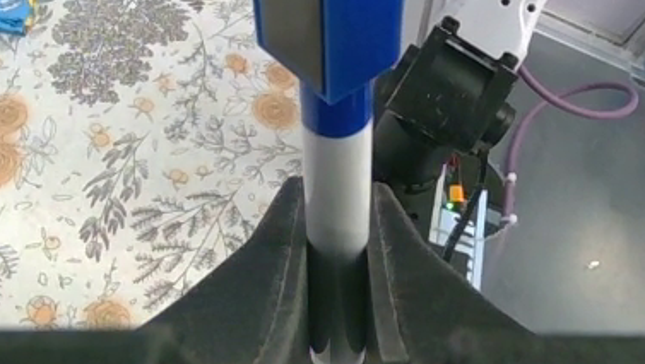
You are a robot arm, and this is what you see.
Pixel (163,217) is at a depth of 524 millimeters.
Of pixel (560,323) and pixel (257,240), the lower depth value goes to pixel (257,240).
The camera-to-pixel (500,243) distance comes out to 603 millimeters.
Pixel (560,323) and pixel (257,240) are 517 millimeters apart.
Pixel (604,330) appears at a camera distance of 593 millimeters.
